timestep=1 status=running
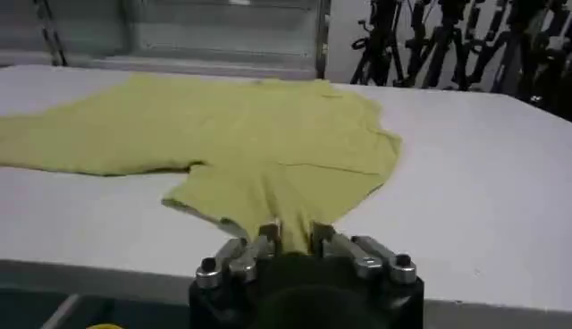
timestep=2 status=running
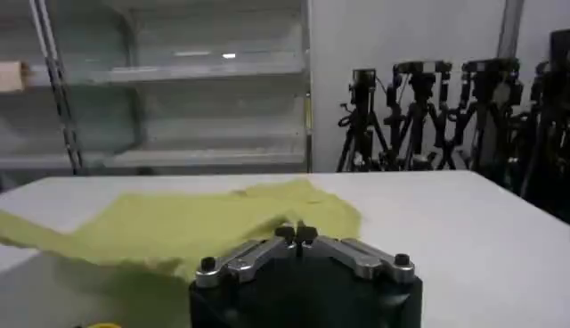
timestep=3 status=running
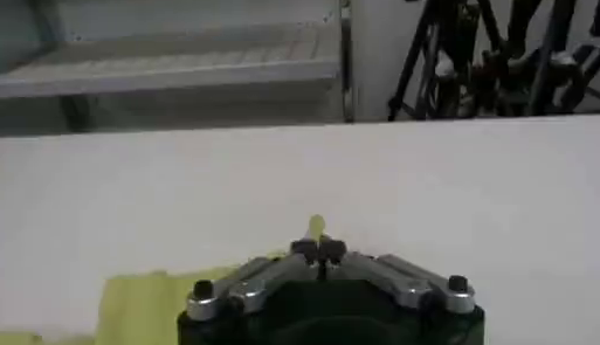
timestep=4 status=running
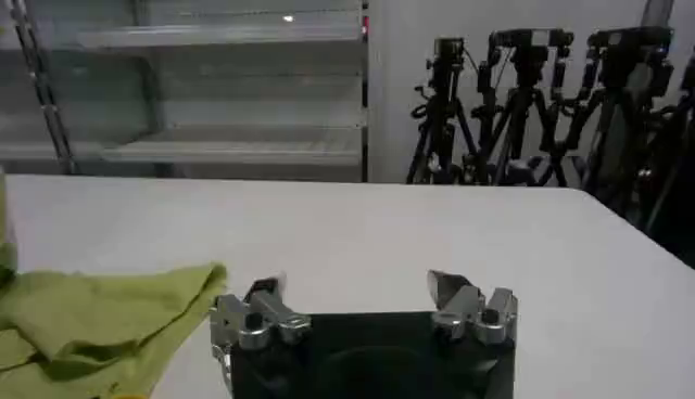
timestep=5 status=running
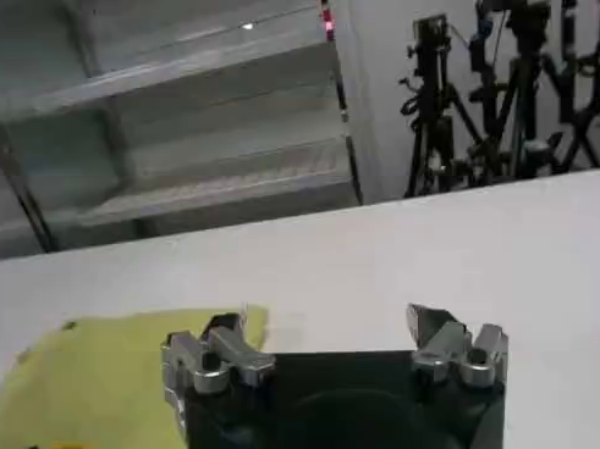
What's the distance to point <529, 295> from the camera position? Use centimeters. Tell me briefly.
I'd say 37.0 cm.

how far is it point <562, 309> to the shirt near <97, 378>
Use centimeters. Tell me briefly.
Roughly 44.0 cm.

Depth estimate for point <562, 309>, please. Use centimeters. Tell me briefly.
Roughly 34.3 cm from the viewpoint.

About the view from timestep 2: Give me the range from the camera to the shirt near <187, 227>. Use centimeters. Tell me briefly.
Roughly 50.5 cm.

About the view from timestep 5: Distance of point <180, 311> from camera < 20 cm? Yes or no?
no

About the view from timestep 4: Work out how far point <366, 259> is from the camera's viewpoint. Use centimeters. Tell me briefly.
It's about 43.4 cm away.

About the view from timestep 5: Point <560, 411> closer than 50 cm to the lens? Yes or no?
yes

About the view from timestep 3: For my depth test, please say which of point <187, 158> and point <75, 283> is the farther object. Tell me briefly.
It's point <187, 158>.

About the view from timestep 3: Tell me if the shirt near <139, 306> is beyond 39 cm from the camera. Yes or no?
no

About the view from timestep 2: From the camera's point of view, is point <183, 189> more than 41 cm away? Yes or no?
yes

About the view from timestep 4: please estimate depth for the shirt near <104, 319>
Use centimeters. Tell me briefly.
Roughly 33.6 cm from the viewpoint.

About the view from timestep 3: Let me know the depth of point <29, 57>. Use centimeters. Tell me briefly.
I'd say 113.1 cm.

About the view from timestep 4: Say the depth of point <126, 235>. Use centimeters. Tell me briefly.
I'd say 49.7 cm.

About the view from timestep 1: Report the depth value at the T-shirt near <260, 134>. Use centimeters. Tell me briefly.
That's 38.5 cm.

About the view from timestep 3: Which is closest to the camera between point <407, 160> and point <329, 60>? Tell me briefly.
That's point <407, 160>.

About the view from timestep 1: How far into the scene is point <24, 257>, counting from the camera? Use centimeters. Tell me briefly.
20.0 cm or so.

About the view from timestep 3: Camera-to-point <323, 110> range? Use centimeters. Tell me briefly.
Roughly 120.6 cm.

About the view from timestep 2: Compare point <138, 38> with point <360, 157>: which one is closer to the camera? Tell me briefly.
That's point <360, 157>.

